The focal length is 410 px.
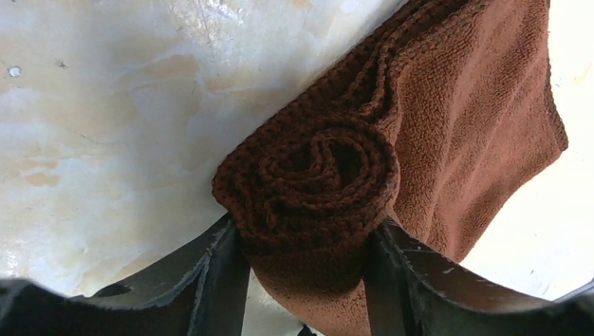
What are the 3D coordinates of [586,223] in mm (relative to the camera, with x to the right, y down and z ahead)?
(303, 58, 421)

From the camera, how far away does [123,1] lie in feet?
0.316

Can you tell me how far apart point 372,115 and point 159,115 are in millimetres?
67

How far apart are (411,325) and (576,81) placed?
23.6 cm

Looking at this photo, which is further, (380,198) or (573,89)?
(573,89)

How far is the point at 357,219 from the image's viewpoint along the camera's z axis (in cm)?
11.7

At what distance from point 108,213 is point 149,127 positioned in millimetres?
30

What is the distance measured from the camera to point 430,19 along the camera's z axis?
5.45 inches

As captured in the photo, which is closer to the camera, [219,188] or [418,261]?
[418,261]

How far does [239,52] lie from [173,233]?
6.5cm

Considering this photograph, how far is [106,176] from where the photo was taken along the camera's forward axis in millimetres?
117

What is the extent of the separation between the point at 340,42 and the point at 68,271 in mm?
113

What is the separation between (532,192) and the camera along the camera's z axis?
29.6 cm

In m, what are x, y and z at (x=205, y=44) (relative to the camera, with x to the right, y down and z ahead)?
(-0.025, -0.034, 0.112)

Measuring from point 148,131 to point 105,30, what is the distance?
0.097ft

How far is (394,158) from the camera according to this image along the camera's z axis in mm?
126

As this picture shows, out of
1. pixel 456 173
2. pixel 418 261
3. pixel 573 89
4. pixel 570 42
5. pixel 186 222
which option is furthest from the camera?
pixel 573 89

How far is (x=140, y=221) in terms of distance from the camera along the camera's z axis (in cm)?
13.1

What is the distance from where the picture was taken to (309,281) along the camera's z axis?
0.427 ft

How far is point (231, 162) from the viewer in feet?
0.435

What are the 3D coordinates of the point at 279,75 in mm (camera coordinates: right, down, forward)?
(-6, -29, 130)

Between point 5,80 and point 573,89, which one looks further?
point 573,89

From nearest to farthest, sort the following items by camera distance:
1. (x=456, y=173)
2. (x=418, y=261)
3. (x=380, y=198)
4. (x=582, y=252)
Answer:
(x=418, y=261)
(x=380, y=198)
(x=456, y=173)
(x=582, y=252)
